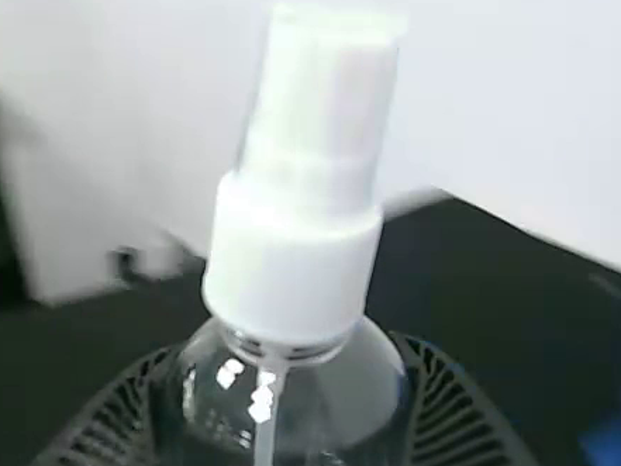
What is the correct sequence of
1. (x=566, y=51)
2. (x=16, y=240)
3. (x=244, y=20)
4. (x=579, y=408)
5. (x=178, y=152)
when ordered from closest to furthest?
1. (x=579, y=408)
2. (x=566, y=51)
3. (x=244, y=20)
4. (x=178, y=152)
5. (x=16, y=240)

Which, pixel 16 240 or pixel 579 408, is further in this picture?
pixel 16 240

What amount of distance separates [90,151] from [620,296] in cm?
114.9

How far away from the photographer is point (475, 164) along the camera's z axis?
1.803ft

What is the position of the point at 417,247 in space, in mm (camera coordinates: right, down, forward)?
(79, 10, 472)

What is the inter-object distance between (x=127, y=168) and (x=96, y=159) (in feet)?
0.41

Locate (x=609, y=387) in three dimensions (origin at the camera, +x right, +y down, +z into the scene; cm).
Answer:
(15.2, 7.9, 32.7)

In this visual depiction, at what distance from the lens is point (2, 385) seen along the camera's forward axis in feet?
1.05

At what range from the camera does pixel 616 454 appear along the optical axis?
0.28 meters

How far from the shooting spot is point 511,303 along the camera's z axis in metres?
0.40

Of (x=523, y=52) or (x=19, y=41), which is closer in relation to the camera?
(x=523, y=52)

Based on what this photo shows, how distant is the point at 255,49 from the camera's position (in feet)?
2.51

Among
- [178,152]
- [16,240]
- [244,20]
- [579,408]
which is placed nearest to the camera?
[579,408]

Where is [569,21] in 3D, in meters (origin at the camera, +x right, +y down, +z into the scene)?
(0.178, -0.145, 0.443)

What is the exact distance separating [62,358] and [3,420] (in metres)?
0.05

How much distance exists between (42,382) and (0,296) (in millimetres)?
1230

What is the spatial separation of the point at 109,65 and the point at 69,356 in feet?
3.04

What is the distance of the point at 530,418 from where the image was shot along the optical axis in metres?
0.30

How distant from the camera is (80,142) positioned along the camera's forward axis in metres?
1.32

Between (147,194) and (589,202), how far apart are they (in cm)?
90.4

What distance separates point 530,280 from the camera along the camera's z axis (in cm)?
42.1

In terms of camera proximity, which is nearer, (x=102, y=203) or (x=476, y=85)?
(x=476, y=85)

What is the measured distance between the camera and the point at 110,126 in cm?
125.0
